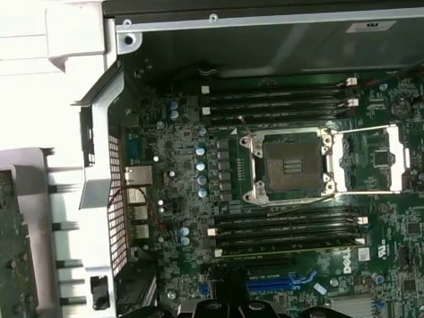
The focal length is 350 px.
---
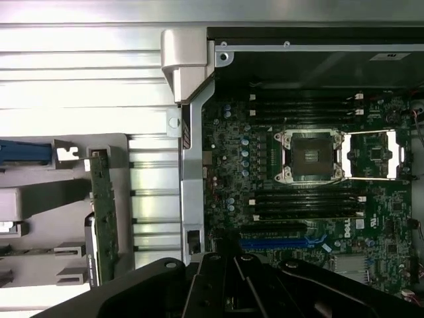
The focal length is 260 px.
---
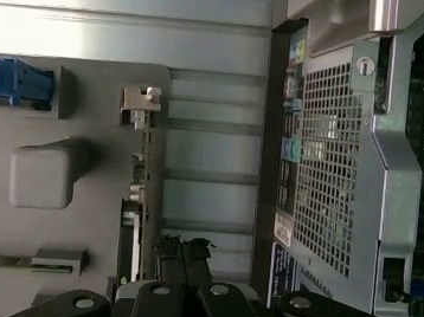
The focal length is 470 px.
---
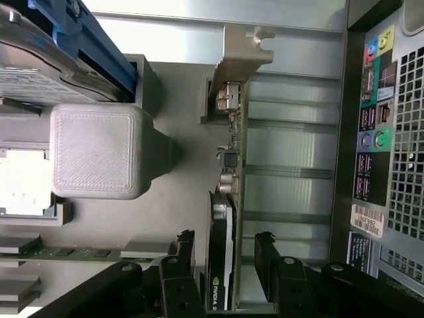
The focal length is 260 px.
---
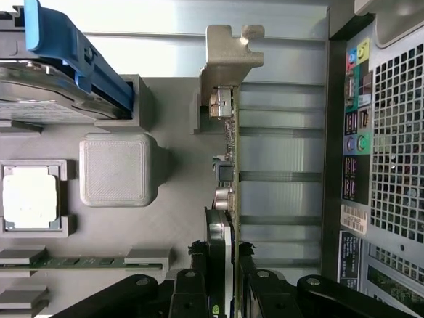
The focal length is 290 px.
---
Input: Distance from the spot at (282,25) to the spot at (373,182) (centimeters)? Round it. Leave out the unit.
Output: 15
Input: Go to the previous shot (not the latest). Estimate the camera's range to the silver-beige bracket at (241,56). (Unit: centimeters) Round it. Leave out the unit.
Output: 10
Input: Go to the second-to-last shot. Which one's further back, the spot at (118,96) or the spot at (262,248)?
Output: spot at (118,96)
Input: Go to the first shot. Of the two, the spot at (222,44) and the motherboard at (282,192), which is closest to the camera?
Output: spot at (222,44)
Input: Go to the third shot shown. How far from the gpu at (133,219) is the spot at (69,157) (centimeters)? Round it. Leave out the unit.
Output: 8
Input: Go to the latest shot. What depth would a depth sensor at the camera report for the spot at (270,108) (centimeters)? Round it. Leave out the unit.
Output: 26
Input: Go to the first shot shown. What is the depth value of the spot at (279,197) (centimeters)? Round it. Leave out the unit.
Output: 35
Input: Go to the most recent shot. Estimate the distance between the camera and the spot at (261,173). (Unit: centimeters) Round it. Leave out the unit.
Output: 26
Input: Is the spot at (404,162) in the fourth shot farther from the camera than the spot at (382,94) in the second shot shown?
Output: no
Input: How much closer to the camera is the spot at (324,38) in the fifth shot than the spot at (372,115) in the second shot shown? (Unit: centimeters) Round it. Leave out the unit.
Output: 10
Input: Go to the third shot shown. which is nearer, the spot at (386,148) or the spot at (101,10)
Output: spot at (386,148)
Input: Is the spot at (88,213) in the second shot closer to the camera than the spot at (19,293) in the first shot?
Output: no
